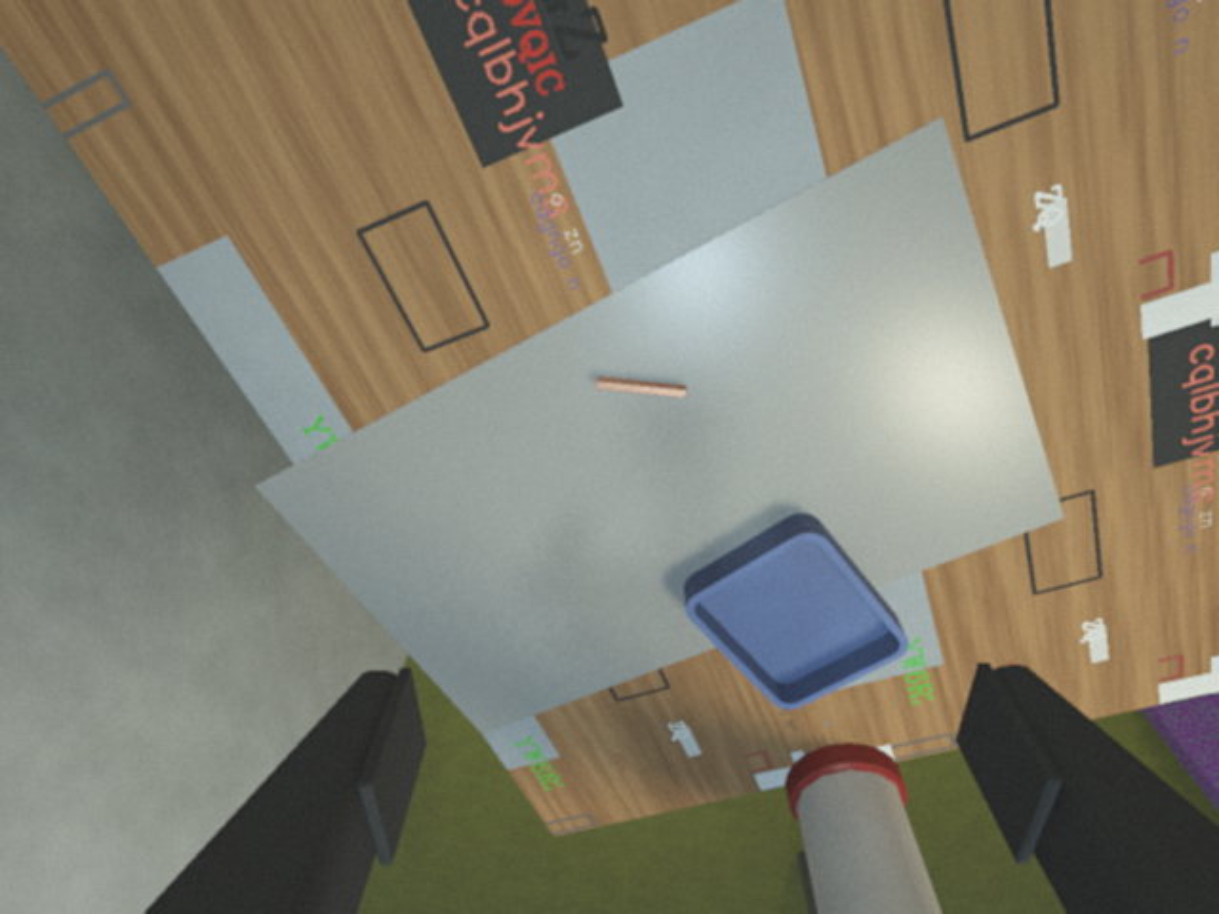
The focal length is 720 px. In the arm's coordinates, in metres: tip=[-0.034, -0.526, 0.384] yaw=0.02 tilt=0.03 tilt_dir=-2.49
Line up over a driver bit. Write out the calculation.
Driver bit: pixel (640, 387)
Where the gripper would land: (653, 258)
Offset right in the image ≈ -0.007 m
Offset up in the image ≈ -0.070 m
Image right, in the arm's axes = (cos(yaw), sin(yaw)) = (cos(0.02), sin(0.02)) = (1.000, 0.020)
Image up, in the arm's axes = (-sin(yaw), cos(yaw)) = (-0.020, 1.000)
Move = offset right × image right + offset up × image up = -0.007 × (1.000, 0.020) + (-0.070) × (-0.020, 1.000) = (-0.006, -0.070) m
New position = tip + move = (-0.034, -0.526) + (-0.006, -0.070) = (-0.040, -0.596) m
Length of the move = √((-0.006)² + (-0.070)²) = 0.070 m
Lined up before the move (within 0.02 m)? 0.070 ≥ 0.02, so no
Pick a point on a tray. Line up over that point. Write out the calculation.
Tray: pixel (795, 614)
Where the gripper would land: (653, 258)
Offset right in the image ≈ 0.095 m
Offset up in the image ≈ -0.240 m
Image right, in the arm's axes = (cos(yaw), sin(yaw)) = (cos(0.02), sin(0.02)) = (1.000, 0.020)
Image up, in the arm's axes = (-sin(yaw), cos(yaw)) = (-0.020, 1.000)
Move = offset right × image right + offset up × image up = 0.095 × (1.000, 0.020) + (-0.240) × (-0.020, 1.000) = (0.100, -0.238) m
New position = tip + move = (-0.034, -0.526) + (0.100, -0.238) = (0.066, -0.764) m
Length of the move = √(0.100² + (-0.238)²) = 0.258 m
Lined up before the move (within 0.02 m)? 0.258 ≥ 0.02, so no
